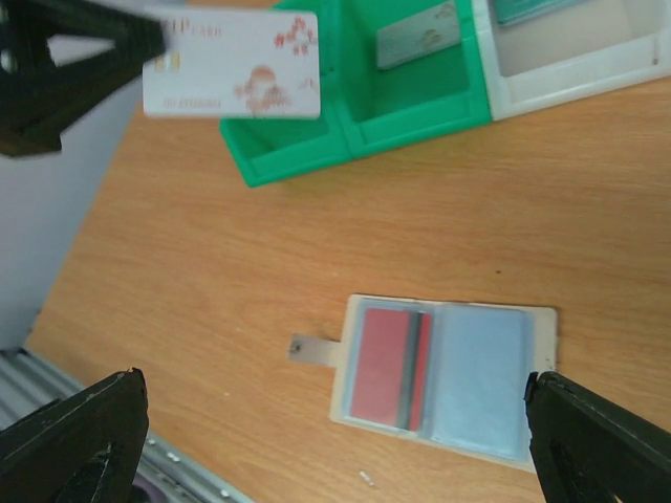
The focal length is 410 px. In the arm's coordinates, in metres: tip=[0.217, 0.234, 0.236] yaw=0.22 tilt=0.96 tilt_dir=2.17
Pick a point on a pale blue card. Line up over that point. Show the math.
Pale blue card: pixel (477, 375)
Spot straight below the gripper: (489, 418)
Gap right in the picture ≈ -0.004 m
Gap up in the picture ≈ 0.028 m
Picture right, in the arm's axes = (cos(yaw), sin(yaw)) = (cos(0.22), sin(0.22)) = (0.976, 0.218)
Picture up, in the arm's axes = (-sin(yaw), cos(yaw)) = (-0.218, 0.976)
Move = gap right × picture right + gap up × picture up = -0.004 × (0.976, 0.218) + 0.028 × (-0.218, 0.976) = (-0.010, 0.026) m
New position = tip + move = (0.217, 0.234) + (-0.010, 0.026) = (0.207, 0.260) m
Distance to move = √((-0.010)² + 0.026²) = 0.028 m
Lined up to begin with (within 0.02 m)? 0.028 ≥ 0.02, so no
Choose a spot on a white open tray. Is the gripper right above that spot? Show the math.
White open tray: pixel (571, 73)
Spot straight below the gripper: (489, 418)
Gap right in the picture ≈ 0.094 m
Gap up in the picture ≈ 0.225 m
Picture right, in the arm's axes = (cos(yaw), sin(yaw)) = (cos(0.22), sin(0.22)) = (0.976, 0.218)
Picture up, in the arm's axes = (-sin(yaw), cos(yaw)) = (-0.218, 0.976)
Move = gap right × picture right + gap up × picture up = 0.094 × (0.976, 0.218) + 0.225 × (-0.218, 0.976) = (0.043, 0.240) m
New position = tip + move = (0.217, 0.234) + (0.043, 0.240) = (0.260, 0.474) m
Distance to move = √(0.043² + 0.240²) = 0.244 m
Lined up (within 0.02 m)? 0.244 ≥ 0.02, so no
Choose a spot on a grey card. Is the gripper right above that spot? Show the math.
Grey card: pixel (417, 35)
Spot straight below the gripper: (489, 418)
Gap right in the picture ≈ -0.017 m
Gap up in the picture ≈ 0.356 m
Picture right, in the arm's axes = (cos(yaw), sin(yaw)) = (cos(0.22), sin(0.22)) = (0.976, 0.218)
Picture up, in the arm's axes = (-sin(yaw), cos(yaw)) = (-0.218, 0.976)
Move = gap right × picture right + gap up × picture up = -0.017 × (0.976, 0.218) + 0.356 × (-0.218, 0.976) = (-0.094, 0.344) m
New position = tip + move = (0.217, 0.234) + (-0.094, 0.344) = (0.123, 0.578) m
Distance to move = √((-0.094)² + 0.344²) = 0.357 m
Lined up (within 0.02 m)? 0.357 ≥ 0.02, so no
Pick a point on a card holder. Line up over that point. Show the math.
Card holder: pixel (450, 307)
Spot straight below the gripper: (489, 418)
Gap right in the picture ≈ -0.017 m
Gap up in the picture ≈ 0.078 m
Picture right, in the arm's axes = (cos(yaw), sin(yaw)) = (cos(0.22), sin(0.22)) = (0.976, 0.218)
Picture up, in the arm's axes = (-sin(yaw), cos(yaw)) = (-0.218, 0.976)
Move = gap right × picture right + gap up × picture up = -0.017 × (0.976, 0.218) + 0.078 × (-0.218, 0.976) = (-0.034, 0.072) m
New position = tip + move = (0.217, 0.234) + (-0.034, 0.072) = (0.183, 0.306) m
Distance to move = √((-0.034)² + 0.072²) = 0.080 m
Lined up to begin with (within 0.02 m)? 0.080 ≥ 0.02, so no
